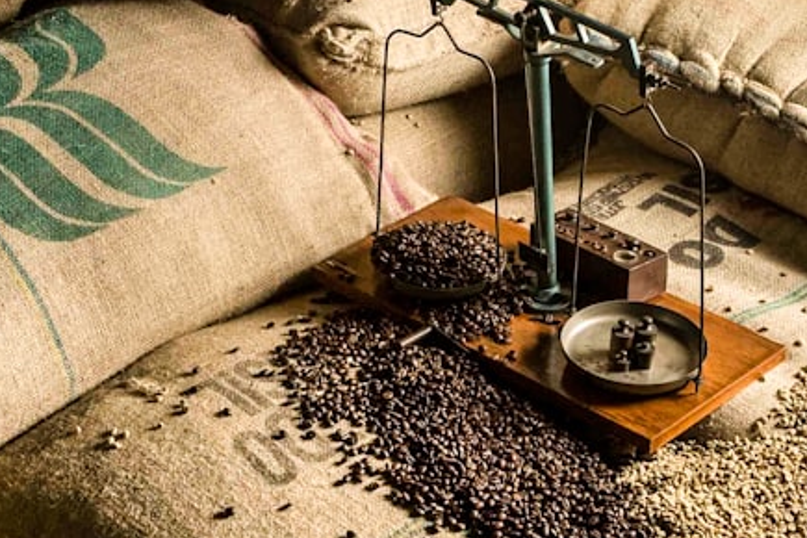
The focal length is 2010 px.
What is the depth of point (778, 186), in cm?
217.2
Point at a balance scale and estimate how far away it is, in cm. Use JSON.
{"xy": [596, 256], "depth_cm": 196.2}
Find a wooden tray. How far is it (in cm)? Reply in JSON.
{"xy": [548, 357], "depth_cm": 190.3}
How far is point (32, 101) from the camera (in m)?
2.012
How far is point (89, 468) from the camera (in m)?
1.817
